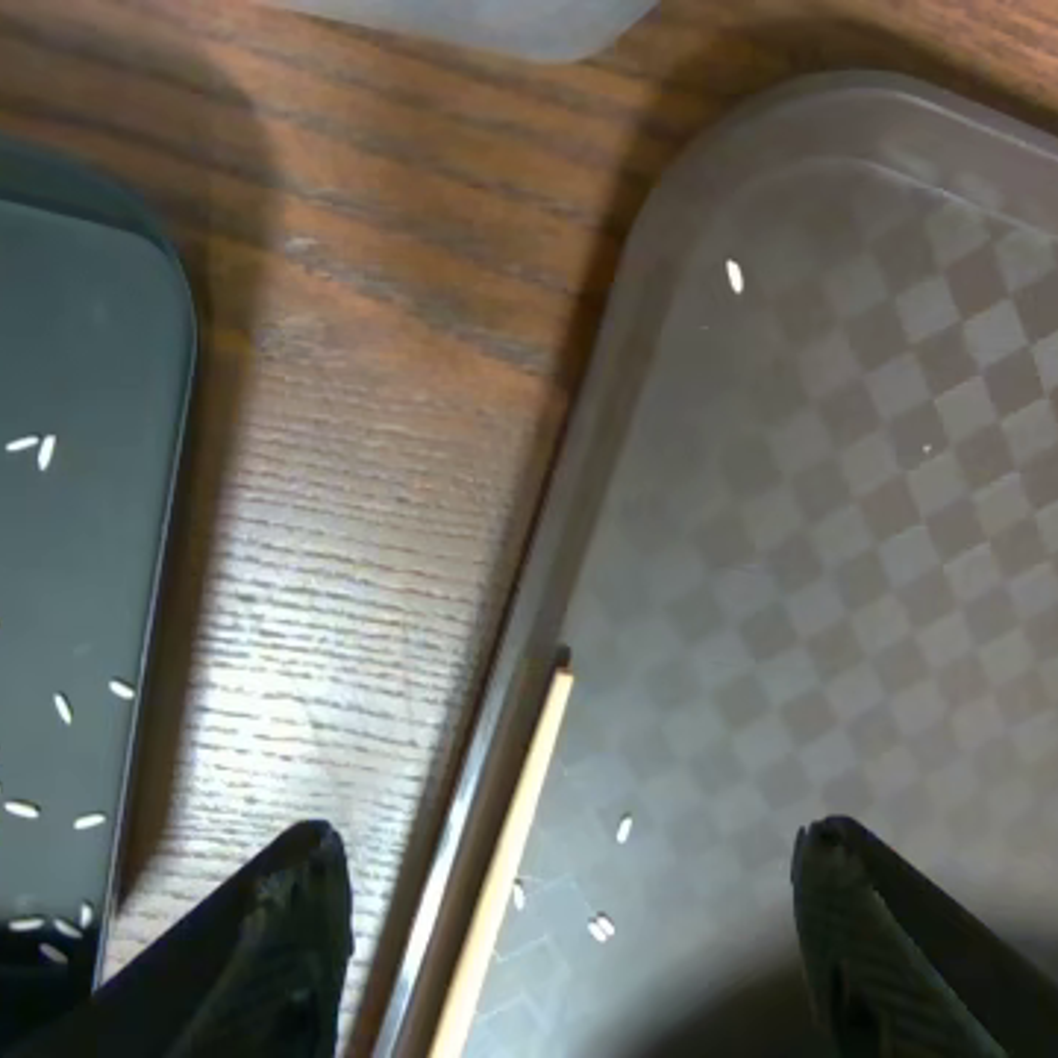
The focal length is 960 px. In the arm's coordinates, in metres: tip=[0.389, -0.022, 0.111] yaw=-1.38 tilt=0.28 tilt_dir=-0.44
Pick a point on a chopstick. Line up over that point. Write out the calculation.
Chopstick: pixel (492, 897)
Going straight down, the gripper lands at: (479, 561)
Offset right in the image ≈ 0.002 m
Offset up in the image ≈ -0.083 m
Image right, in the arm's axes = (cos(yaw), sin(yaw)) = (cos(-1.38), sin(-1.38)) = (0.190, -0.982)
Image up, in the arm's axes = (-sin(yaw), cos(yaw)) = (0.982, 0.190)
Move = offset right × image right + offset up × image up = 0.002 × (0.190, -0.982) + (-0.083) × (0.982, 0.190) = (-0.081, -0.018) m
Goal = tip + move = (0.389, -0.022) + (-0.081, -0.018) = (0.308, -0.040) m
Length of the move = √((-0.081)² + (-0.018)²) = 0.083 m
Already lined up (within 0.02 m)? 0.083 ≥ 0.02, so no
